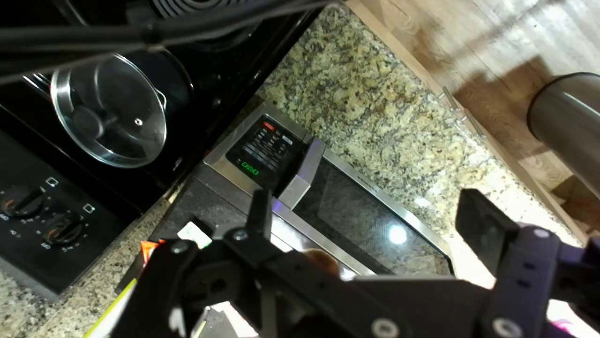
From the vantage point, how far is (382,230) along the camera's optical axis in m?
0.622

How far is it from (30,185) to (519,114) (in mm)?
1595

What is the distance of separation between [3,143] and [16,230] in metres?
0.154

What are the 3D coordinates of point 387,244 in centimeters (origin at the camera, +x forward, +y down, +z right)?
(60.4, 13.1, 15.0)

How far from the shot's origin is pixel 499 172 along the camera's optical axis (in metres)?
0.654

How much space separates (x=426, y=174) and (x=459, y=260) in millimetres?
230

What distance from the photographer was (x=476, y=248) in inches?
5.69

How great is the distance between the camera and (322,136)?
0.686 m

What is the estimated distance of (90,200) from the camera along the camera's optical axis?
1.983ft

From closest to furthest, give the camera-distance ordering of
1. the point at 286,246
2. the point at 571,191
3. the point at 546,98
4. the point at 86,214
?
the point at 286,246 → the point at 86,214 → the point at 546,98 → the point at 571,191

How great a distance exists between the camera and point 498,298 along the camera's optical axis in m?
0.078

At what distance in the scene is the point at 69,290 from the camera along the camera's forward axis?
1.798 feet

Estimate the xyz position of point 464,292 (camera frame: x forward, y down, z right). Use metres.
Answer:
(0.092, 0.033, 0.043)

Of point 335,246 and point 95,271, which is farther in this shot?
point 95,271

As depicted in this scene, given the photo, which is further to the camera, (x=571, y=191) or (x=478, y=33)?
(x=571, y=191)

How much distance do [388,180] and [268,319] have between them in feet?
2.090

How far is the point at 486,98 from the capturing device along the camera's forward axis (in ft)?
4.588
